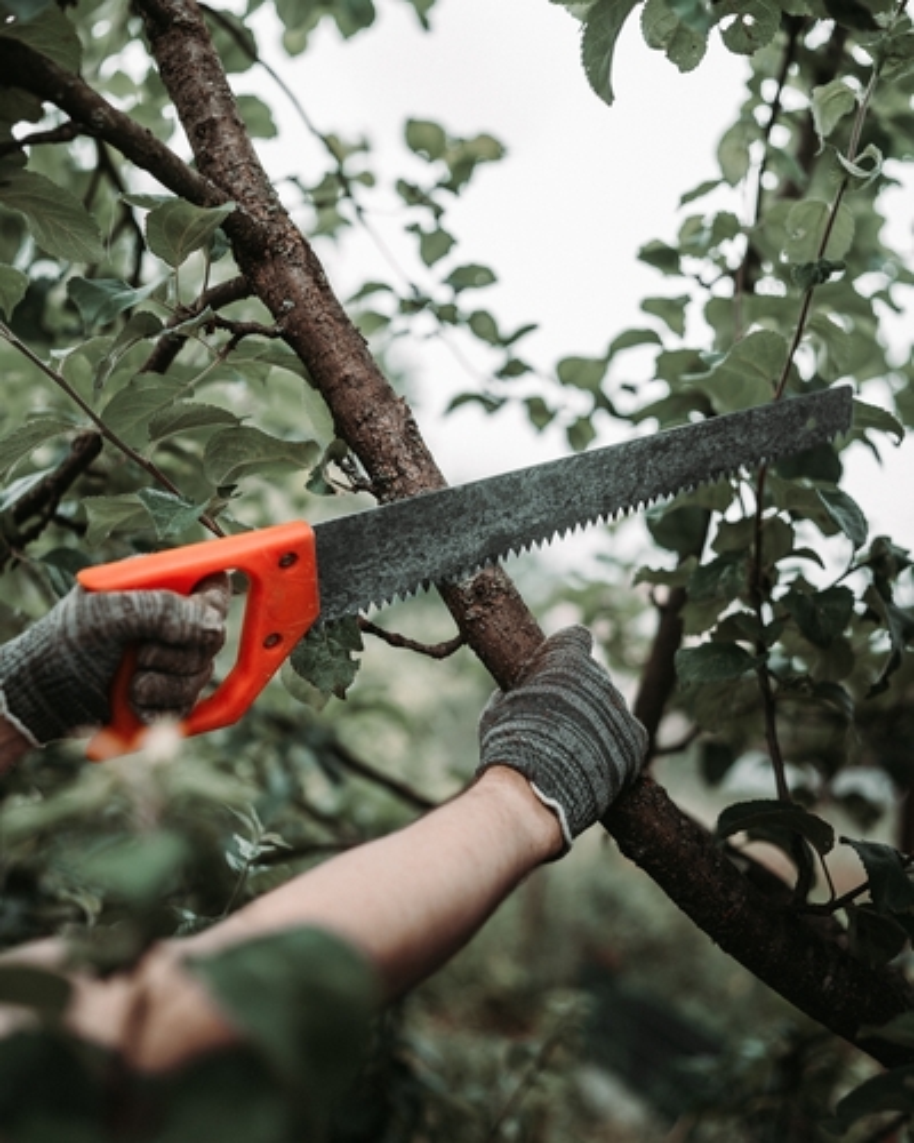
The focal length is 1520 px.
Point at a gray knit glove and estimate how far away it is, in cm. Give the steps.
Pixel: (565, 732)
Edge pixels: (544, 643), (588, 826)
Apparent size = sqrt((588 - 544)^2 + (826 - 643)^2) = 188 px
True size: about 11.3 cm
Distance from the camera = focal length * true size / apparent size = 1520 * 11.3 / 188 = 91.4 cm
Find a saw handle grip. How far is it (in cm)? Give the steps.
Pixel: (261, 622)
Edge pixels: (87, 750), (311, 531)
Apparent size = sqrt((311 - 87)^2 + (750 - 531)^2) = 313 px
True size: about 18.5 cm
Distance from the camera = focal length * true size / apparent size = 1520 * 18.5 / 313 = 89.8 cm
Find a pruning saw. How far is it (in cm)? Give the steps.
Pixel: (435, 545)
Edge pixels: (113, 689), (846, 394)
Apparent size = sqrt((846 - 113)^2 + (689 - 394)^2) = 790 px
True size: about 49.8 cm
Distance from the camera = focal length * true size / apparent size = 1520 * 49.8 / 790 = 95.8 cm
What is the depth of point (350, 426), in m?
0.948
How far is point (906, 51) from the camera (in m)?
0.918
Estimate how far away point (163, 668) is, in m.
0.842
